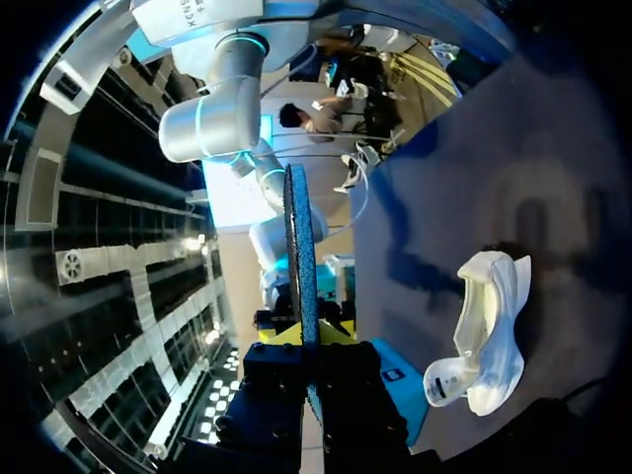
(1) Where along the depth axis is the teal shoebox at (404, 410), counting from the camera? Answer in millimeters.
Solution: 363
(2) Where along the depth axis is the spot at (362, 142), counting from the camera? Answer in millimeters.
Solution: 1529
(3) Where along the depth axis is the spot at (388, 360), counting from the camera? Answer in millimeters.
Solution: 551
(4) Where along the depth axis is the spot at (144, 308), counting from the camera? Answer in millimeters.
Solution: 4035
(5) Where along the depth axis is the spot at (256, 287), counting from the camera? Answer in millimeters.
Solution: 2395
(6) Where along the depth axis is the spot at (397, 285), counting from the camera? Answer in millimeters.
Solution: 610
(7) Which of these is closer to the viewer: the spot at (314, 145) or the spot at (173, 142)?
Solution: spot at (173, 142)
(8) What distance separates the spot at (397, 285) from the teal shoebox at (404, 410)? Answer in millimeters.
Solution: 381
